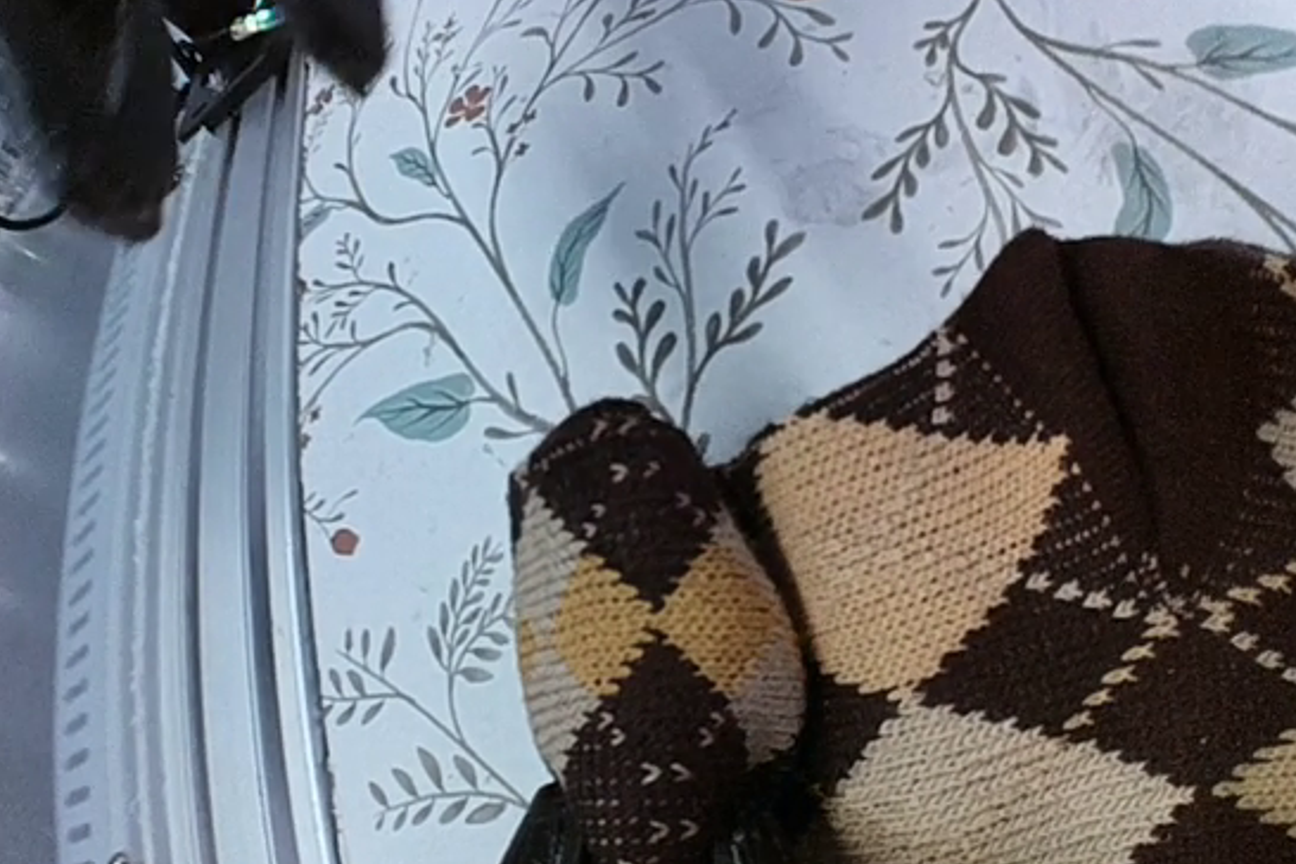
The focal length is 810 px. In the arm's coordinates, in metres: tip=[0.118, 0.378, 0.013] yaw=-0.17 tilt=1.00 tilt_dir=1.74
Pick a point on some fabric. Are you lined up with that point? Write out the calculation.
Fabric: at (1076, 554)
Spot straight below the gripper: (650, 813)
Offset right in the image ~ 0.055 m
Offset up in the image ~ 0.024 m
Image right, in the arm's axes = (cos(yaw), sin(yaw)) = (cos(-0.17), sin(-0.17)) = (0.986, -0.169)
Image up, in the arm's axes = (-sin(yaw), cos(yaw)) = (0.169, 0.986)
Move = offset right * image right + offset up * image up = 0.055 * (0.986, -0.169) + 0.024 * (0.169, 0.986) = (0.058, 0.014) m
Target = tip + move = (0.118, 0.378) + (0.058, 0.014) = (0.176, 0.392) m
Distance to move = sqrt(0.058**2 + 0.014**2) = 0.060 m
Lined up (within 0.02 m)? 0.060 >= 0.02, so no
